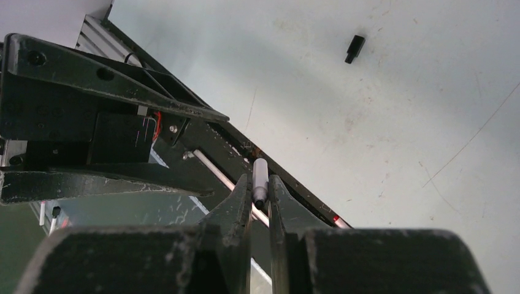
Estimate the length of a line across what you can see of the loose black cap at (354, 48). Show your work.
Real size ≈ 3.5 cm
Edge pixels: (347, 63), (360, 36)
Size in pixels = √((360 - 347)² + (63 - 36)²) = 30 px
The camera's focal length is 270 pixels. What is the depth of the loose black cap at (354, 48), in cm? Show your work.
Distance from the camera = focal length · real size / size in pixels = 270 · 3.5 / 30 = 31.5 cm
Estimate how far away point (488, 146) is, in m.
0.272
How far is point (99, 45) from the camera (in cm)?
59.0
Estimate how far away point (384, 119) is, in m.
0.318
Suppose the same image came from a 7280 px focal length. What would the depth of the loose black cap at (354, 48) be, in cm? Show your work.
Distance from the camera = focal length · real size / size in pixels = 7280 · 3.5 / 30 = 849.3 cm
